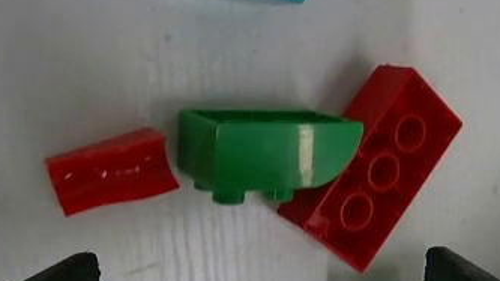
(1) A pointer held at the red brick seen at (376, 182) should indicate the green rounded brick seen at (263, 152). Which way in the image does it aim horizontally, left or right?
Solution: Left.
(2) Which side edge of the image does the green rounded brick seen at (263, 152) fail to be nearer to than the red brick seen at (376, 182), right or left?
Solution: Right.
